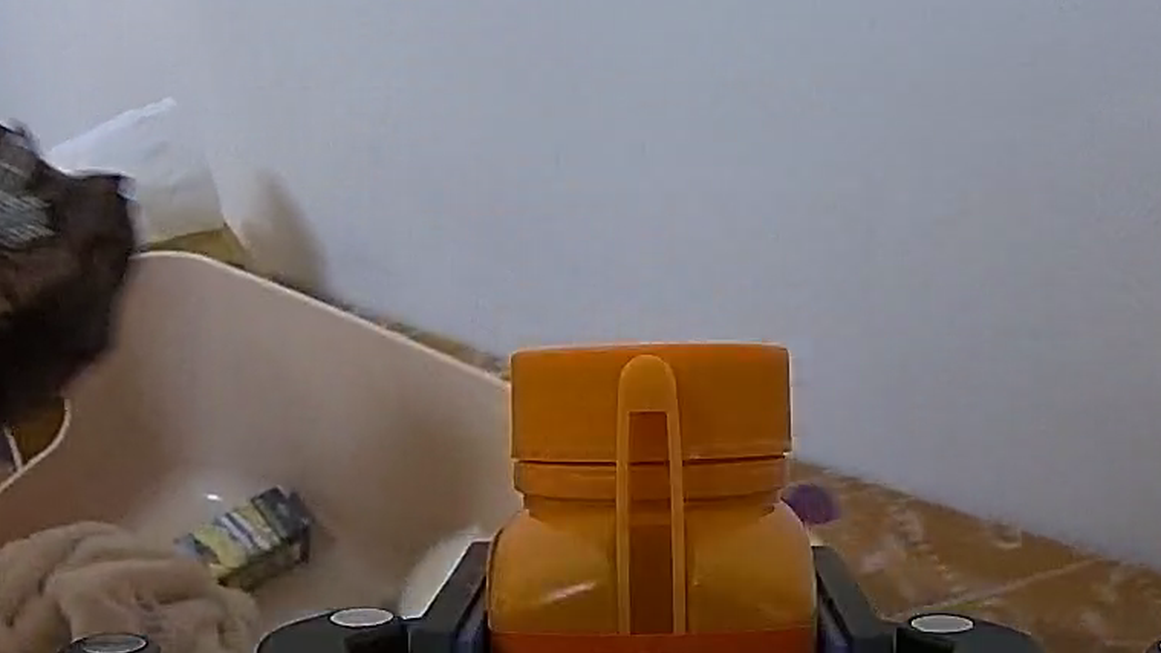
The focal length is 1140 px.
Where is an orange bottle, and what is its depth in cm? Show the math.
Position in the image: (650, 600)
Endpoints: (490, 619), (813, 616)
Span in the image = sqrt((813 - 490)^2 + (619 - 616)^2) = 323 px
Real span ≈ 3.2 cm
Depth = focal length * real span / span in the image = 1140 * 3.2 / 323 = 11.3 cm
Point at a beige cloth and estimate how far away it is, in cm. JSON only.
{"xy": [81, 578], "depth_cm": 30.0}
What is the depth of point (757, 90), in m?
0.41
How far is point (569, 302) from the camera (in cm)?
49.1
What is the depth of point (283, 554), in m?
0.40
